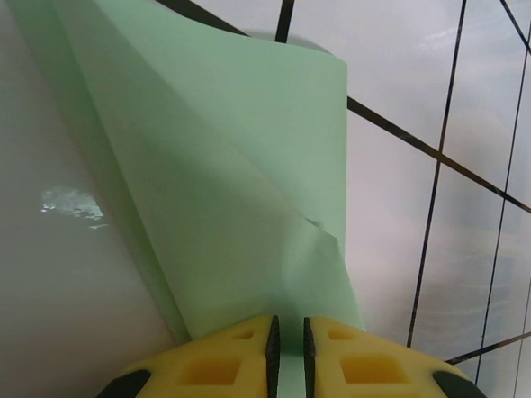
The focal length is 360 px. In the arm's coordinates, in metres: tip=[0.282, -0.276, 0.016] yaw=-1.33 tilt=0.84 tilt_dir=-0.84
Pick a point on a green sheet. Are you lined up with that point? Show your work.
Green sheet: pixel (209, 131)
Where the gripper would land if lowered vertically: (283, 328)
Error right in the image ≈ -0.020 m
Error up in the image ≈ 0.051 m
Image right, in the arm's axes = (cos(yaw), sin(yaw)) = (cos(-1.33), sin(-1.33)) = (0.238, -0.971)
Image up, in the arm's axes = (-sin(yaw), cos(yaw)) = (0.971, 0.238)
Move = error right × image right + error up × image up = -0.020 × (0.238, -0.971) + 0.051 × (0.971, 0.238) = (0.045, 0.032) m
Target = tip + move = (0.282, -0.276) + (0.045, 0.032) = (0.327, -0.244) m
Length of the move = √(0.045² + 0.032²) = 0.055 m
Lined up (within 0.02 m)? 0.055 ≥ 0.02, so no
